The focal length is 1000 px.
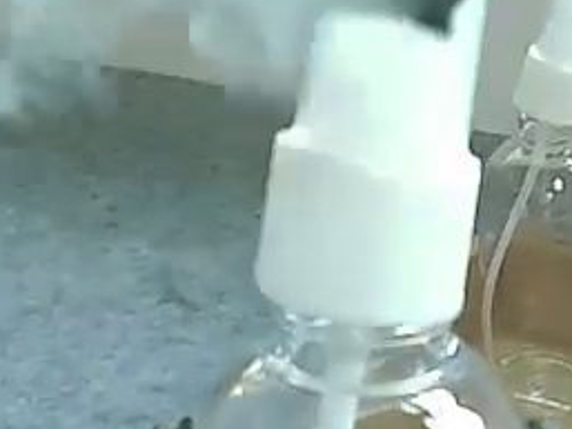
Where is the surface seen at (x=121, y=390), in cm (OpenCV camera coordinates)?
(-6.0, 6.4, 37.2)

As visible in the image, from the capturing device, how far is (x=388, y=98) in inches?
3.64

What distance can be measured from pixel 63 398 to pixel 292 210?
292 millimetres

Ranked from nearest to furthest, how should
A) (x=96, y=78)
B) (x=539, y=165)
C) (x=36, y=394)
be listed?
(x=539, y=165) → (x=36, y=394) → (x=96, y=78)

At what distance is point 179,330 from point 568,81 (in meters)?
0.194

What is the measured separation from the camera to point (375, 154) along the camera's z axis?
94 mm

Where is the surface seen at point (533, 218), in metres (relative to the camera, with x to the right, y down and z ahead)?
(0.075, 0.001, 0.299)

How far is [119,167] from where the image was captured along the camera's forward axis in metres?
0.531

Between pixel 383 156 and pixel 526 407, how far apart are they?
26.0 cm

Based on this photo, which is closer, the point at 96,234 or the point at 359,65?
the point at 359,65

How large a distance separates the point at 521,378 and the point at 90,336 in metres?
0.171

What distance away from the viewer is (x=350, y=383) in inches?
4.09

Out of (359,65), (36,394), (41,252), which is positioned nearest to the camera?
(359,65)

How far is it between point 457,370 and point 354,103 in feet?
0.112

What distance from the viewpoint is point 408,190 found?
95mm

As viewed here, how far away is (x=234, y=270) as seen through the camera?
43.3cm

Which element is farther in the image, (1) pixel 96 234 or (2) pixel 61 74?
(2) pixel 61 74

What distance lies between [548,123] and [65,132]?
0.354 m

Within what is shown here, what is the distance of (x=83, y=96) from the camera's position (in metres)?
0.618

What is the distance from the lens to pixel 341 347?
10.3cm

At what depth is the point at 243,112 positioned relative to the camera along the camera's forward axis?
1.884 ft

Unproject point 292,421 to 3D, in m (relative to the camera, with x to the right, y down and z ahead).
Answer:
(0.001, 0.022, 0.108)

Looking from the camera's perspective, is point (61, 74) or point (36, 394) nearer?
point (36, 394)
